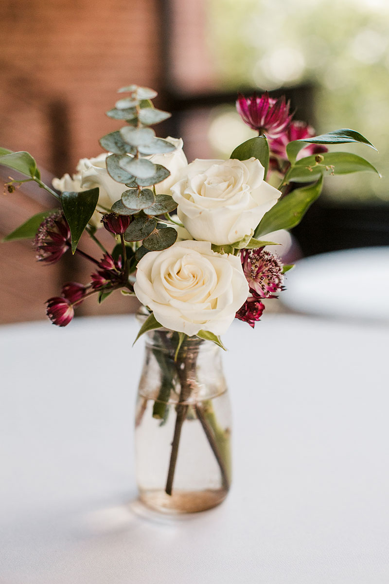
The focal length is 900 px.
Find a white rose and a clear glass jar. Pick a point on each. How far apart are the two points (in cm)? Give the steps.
White rose: at (191, 287), depth ≈ 48.1 cm
Clear glass jar: at (183, 425), depth ≈ 55.9 cm
Gap across the image ≈ 8.5 cm
Depth gap = 55.9 - 48.1 = 7.8 cm
Total distance = √(gap across the image² + depth gap²) = √(8.5² + 7.8²) = 11.5 cm
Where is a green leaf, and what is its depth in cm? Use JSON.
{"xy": [332, 164], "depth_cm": 54.9}
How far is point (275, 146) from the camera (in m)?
0.57
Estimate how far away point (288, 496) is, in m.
0.59
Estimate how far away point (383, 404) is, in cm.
72.9
